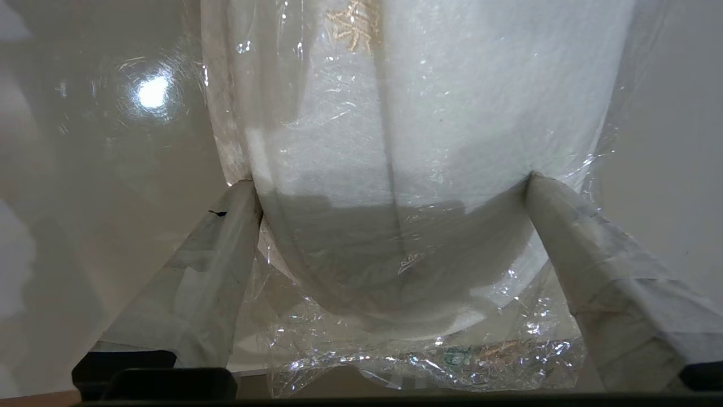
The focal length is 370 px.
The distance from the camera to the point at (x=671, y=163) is 18.4 centimeters.
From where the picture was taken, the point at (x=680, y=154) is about 18.3 centimeters away.
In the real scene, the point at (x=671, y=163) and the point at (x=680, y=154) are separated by 0.6 centimeters, point to point.
